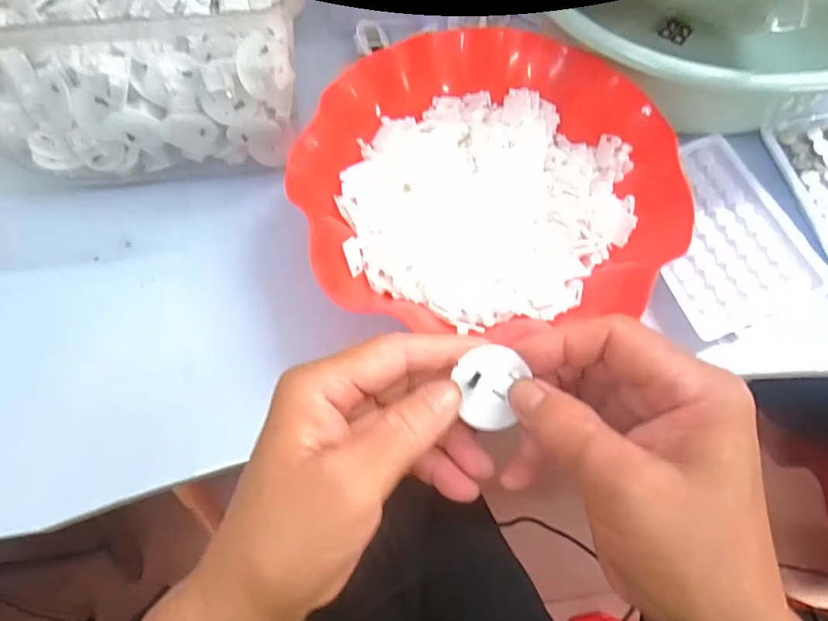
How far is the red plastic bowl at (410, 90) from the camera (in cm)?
33.1
